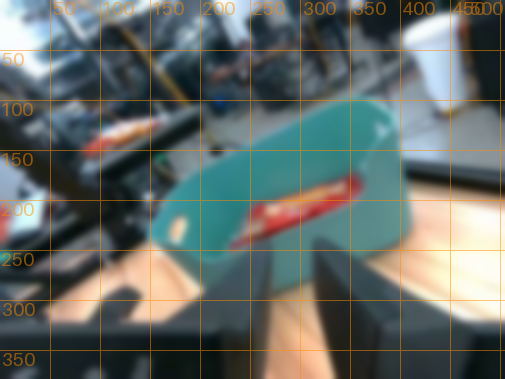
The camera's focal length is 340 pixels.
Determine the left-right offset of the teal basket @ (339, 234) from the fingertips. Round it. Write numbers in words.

Right: six centimetres.

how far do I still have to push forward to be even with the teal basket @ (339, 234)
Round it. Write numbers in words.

Twenty centimetres.

